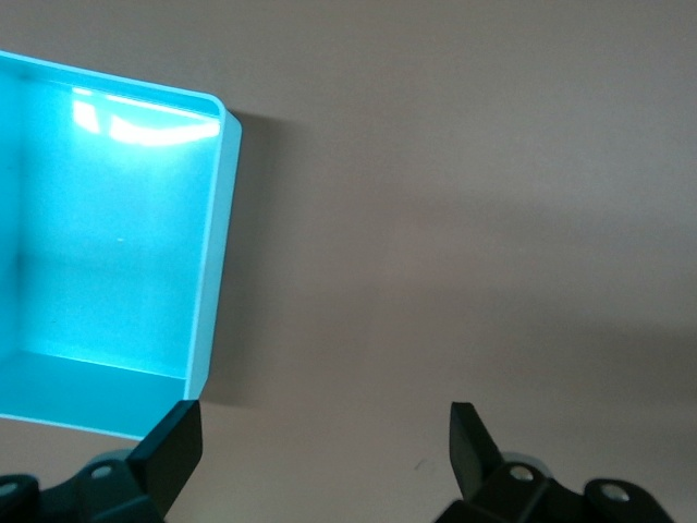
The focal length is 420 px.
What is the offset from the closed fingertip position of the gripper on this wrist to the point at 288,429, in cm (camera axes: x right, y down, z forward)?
(-6.9, 14.0, 35.6)

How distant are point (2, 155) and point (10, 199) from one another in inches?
1.82

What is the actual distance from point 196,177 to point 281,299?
6.27 inches

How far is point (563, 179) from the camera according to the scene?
45.3 cm

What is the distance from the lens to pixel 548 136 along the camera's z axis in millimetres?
442

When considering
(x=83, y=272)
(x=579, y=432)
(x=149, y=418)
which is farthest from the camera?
(x=579, y=432)

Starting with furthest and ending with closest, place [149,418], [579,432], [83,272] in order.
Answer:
[579,432] > [83,272] > [149,418]

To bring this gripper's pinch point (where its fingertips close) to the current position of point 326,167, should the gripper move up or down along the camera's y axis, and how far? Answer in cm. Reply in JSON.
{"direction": "up", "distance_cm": 16.6}

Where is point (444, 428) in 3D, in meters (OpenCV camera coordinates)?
(0.116, 0.203, 0.525)

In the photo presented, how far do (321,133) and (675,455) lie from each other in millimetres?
600

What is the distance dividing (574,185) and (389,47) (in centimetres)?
24.5

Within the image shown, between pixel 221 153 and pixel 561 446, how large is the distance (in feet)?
1.74

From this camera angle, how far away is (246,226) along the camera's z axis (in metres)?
0.46

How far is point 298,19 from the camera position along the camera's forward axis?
40.9 cm

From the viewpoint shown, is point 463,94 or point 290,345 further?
point 290,345

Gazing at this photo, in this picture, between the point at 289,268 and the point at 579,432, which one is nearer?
the point at 289,268

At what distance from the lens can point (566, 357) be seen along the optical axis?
50.5 cm

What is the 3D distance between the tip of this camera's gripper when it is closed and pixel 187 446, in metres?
0.05

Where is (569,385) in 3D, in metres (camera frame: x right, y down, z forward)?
(0.266, 0.146, 0.514)

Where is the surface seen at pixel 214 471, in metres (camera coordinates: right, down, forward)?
(-0.175, 0.260, 0.533)

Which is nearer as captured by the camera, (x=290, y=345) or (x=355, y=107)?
(x=355, y=107)

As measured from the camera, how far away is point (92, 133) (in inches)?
16.86

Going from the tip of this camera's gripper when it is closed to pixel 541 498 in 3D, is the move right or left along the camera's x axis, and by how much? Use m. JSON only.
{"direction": "right", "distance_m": 0.054}

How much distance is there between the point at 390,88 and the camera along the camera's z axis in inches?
16.79

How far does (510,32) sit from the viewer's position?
0.42 metres

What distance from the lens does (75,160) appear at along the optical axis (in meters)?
0.43

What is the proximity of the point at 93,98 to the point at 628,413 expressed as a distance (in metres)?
0.71
